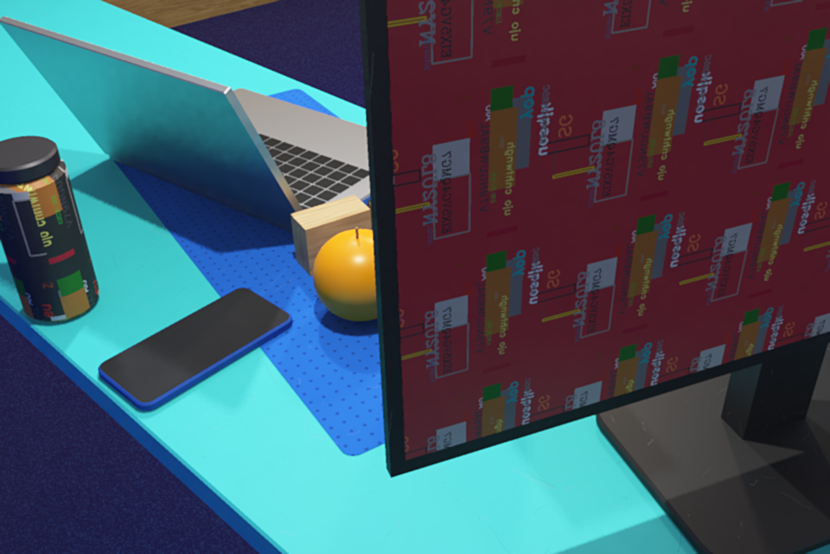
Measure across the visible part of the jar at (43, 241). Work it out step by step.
Physical size ≈ 15.9 cm
Edges: (15, 137), (65, 320)
Size in the image = √((65 − 15)² + (320 − 137)²) = 190 px
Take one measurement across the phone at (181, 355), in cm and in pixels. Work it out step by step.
Physical size ≈ 15.1 cm
Edges: (117, 391), (275, 304)
Size in the image = √((275 − 117)² + (391 − 304)²) = 180 px
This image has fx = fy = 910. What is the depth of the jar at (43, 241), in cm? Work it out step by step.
Distance from the camera = focal length × physical size ÷ size in the image = 910 × 15.9 ÷ 190 = 76.2 cm
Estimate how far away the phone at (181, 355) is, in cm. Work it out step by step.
Distance from the camera = focal length × physical size ÷ size in the image = 910 × 15.1 ÷ 180 = 76.3 cm
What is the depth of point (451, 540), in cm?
59.0
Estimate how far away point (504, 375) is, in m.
0.503
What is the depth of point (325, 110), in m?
1.141
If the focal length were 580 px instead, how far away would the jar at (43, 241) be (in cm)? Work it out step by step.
Distance from the camera = focal length × physical size ÷ size in the image = 580 × 15.9 ÷ 190 = 48.5 cm
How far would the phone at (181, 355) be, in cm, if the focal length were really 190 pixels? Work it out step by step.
Distance from the camera = focal length × physical size ÷ size in the image = 190 × 15.1 ÷ 180 = 15.9 cm
